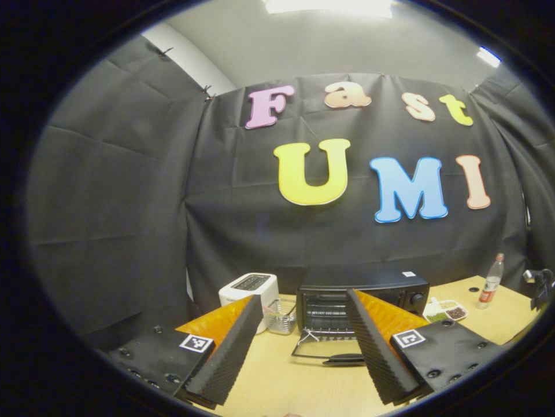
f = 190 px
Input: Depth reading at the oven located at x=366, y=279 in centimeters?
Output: Approximately 43.0 centimetres.
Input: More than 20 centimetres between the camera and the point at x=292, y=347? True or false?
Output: True
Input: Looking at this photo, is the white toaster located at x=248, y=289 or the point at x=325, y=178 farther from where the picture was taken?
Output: My answer is the point at x=325, y=178.
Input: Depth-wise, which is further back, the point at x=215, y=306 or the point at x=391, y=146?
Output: The point at x=215, y=306 lies farther out.
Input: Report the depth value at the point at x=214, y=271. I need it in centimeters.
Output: I'd say 87.5 centimetres.
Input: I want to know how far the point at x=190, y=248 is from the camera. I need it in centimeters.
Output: 89.0 centimetres from the camera.
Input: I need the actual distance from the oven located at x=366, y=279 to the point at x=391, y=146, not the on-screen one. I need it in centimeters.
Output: About 67.4 centimetres apart.
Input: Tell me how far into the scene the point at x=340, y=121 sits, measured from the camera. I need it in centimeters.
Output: It's roughly 80.1 centimetres from the lens.
